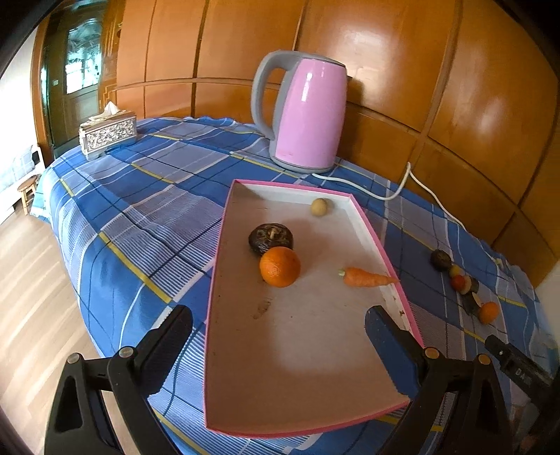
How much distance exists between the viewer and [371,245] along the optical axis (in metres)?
0.258

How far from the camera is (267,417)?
121 millimetres

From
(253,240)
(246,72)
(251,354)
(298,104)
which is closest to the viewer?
(251,354)

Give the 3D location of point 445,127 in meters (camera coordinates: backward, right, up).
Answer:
(-0.347, 0.407, 0.284)

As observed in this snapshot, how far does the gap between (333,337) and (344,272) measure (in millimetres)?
74

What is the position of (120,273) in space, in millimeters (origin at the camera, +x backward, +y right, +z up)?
(-188, -173, -32)

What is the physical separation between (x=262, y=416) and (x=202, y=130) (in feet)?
2.190

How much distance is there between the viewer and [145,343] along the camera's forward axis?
0.223 ft

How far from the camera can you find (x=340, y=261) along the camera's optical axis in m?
0.250

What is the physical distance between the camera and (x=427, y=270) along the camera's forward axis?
27.9cm

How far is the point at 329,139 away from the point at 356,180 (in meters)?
0.112

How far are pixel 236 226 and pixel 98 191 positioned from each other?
281mm

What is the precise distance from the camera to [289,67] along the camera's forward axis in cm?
28.7

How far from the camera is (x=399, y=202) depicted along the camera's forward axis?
41.7cm

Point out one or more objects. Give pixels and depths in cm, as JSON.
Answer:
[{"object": "pink-rimmed white tray", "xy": [371, 234], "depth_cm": 26.0}, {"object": "small beige ball", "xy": [319, 206], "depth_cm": 29.9}, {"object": "pink kettle", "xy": [306, 115], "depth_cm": 33.5}, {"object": "silver tissue box", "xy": [107, 134], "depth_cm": 37.0}, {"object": "carrot", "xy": [368, 277], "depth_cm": 21.4}, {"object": "dark brown fruit", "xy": [270, 238], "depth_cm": 22.4}]

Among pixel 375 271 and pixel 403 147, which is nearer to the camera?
pixel 375 271

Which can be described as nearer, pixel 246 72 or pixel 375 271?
pixel 375 271

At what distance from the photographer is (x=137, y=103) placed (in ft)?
2.408
